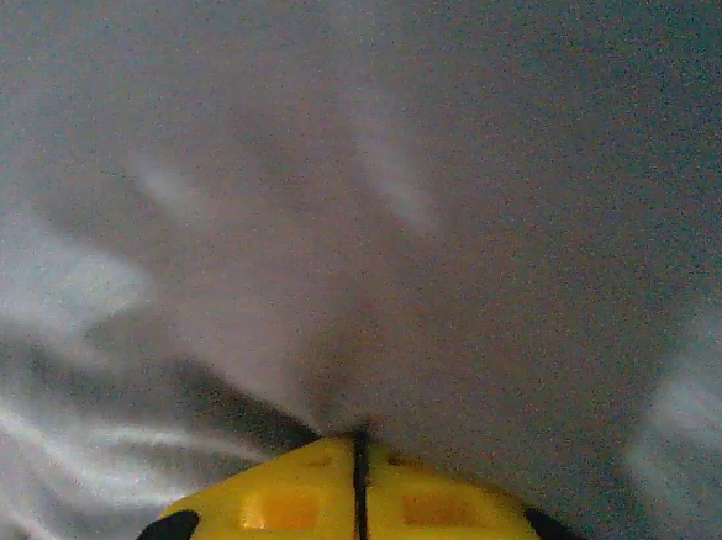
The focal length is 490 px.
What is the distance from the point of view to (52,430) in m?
0.163

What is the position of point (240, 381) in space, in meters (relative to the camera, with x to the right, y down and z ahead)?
(-0.026, 0.024, 0.101)

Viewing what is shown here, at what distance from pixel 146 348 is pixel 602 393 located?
96 millimetres

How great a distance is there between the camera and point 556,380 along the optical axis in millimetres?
67

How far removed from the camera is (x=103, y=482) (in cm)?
16.1

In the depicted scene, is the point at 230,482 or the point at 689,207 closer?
the point at 689,207

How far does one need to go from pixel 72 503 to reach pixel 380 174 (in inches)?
7.98

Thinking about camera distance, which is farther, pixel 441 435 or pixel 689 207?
pixel 441 435

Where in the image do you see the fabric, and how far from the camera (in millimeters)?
(457, 226), 62 millimeters

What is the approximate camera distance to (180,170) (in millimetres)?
78

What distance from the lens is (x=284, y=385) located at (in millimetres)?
95

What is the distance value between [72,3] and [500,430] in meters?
0.090

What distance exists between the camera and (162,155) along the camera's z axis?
78 millimetres

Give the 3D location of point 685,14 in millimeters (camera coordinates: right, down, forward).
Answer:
(28, -22, 43)

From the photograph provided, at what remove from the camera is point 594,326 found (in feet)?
0.200

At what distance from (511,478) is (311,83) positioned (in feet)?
0.209

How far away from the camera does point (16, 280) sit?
4.86 inches
